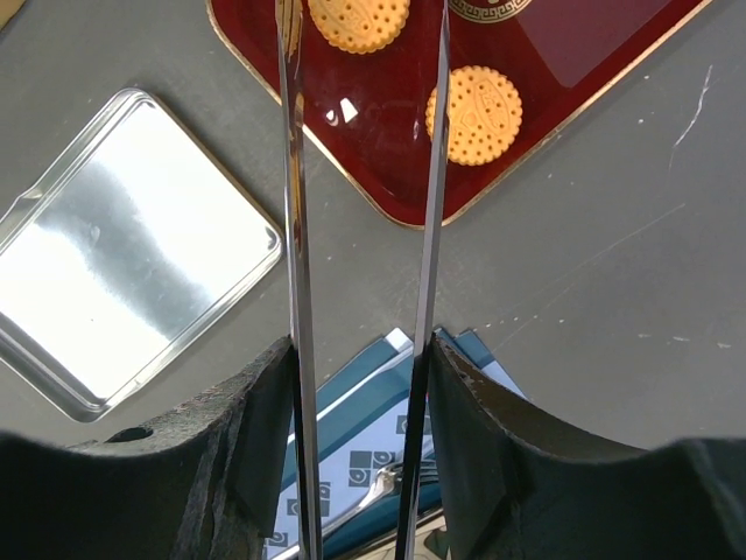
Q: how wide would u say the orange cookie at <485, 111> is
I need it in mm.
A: ~36 mm
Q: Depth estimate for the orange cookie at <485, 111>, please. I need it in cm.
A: ~22.6 cm
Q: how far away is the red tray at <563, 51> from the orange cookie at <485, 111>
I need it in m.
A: ~0.050 m
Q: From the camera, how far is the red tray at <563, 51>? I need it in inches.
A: ~8.9 in
